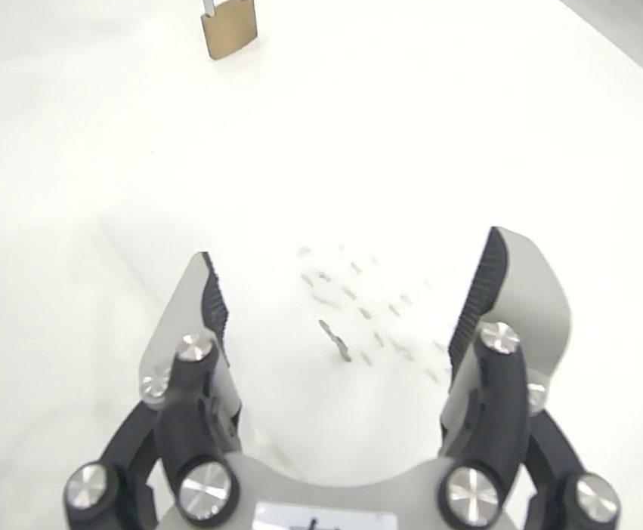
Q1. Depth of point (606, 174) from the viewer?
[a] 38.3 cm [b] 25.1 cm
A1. [b] 25.1 cm

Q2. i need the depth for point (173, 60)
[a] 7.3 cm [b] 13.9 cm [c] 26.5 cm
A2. [c] 26.5 cm

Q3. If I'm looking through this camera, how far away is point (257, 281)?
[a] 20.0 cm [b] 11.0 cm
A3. [a] 20.0 cm

